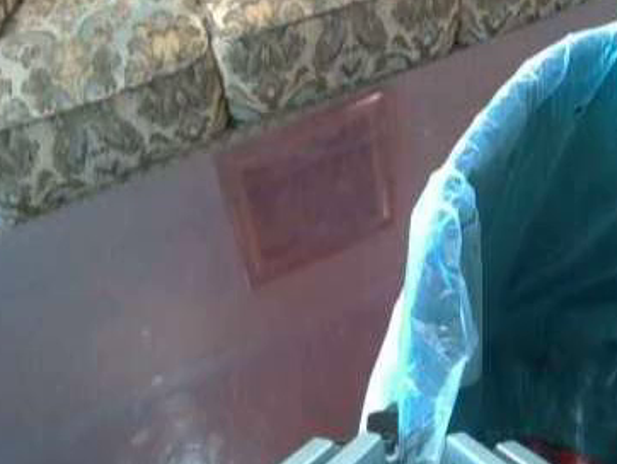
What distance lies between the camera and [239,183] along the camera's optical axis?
776 mm

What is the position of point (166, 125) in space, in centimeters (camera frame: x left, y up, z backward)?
(28.2, 16.2, -116.7)

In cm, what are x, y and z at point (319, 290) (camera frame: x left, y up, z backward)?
(-1.5, -4.9, -62.9)

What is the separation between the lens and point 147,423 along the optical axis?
0.571 meters

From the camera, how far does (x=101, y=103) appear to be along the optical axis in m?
1.118

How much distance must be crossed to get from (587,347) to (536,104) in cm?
13.6

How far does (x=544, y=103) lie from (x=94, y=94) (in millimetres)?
1017

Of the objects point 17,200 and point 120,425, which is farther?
point 17,200

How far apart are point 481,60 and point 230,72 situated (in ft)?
1.733

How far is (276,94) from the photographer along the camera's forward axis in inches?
46.66

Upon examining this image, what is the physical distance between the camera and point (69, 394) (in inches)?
24.17

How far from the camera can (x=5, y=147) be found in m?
1.119

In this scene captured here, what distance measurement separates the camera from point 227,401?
0.567 m

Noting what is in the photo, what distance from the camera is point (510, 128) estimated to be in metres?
0.234

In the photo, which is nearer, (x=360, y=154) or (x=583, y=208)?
(x=583, y=208)

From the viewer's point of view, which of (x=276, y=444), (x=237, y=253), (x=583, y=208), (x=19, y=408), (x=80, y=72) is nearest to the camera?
(x=583, y=208)

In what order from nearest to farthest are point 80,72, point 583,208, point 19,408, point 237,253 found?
point 583,208, point 19,408, point 237,253, point 80,72

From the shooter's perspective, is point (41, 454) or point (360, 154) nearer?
point (41, 454)

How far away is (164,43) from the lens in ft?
3.735

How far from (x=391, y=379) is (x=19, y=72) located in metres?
1.131

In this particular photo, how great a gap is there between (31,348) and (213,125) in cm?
60.0

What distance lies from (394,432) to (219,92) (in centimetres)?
104.4

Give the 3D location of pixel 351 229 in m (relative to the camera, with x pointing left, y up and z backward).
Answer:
(-0.056, 0.003, -0.680)
